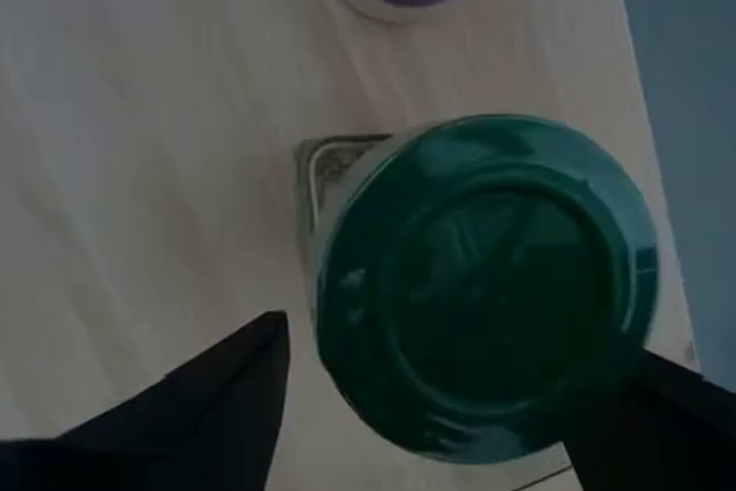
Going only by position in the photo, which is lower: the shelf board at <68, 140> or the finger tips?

The finger tips.

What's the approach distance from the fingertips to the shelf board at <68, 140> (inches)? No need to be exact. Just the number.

2

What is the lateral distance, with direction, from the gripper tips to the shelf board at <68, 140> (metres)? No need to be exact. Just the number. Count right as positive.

-0.09

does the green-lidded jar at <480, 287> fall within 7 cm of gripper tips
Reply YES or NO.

YES.

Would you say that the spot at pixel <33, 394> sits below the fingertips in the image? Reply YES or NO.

YES.

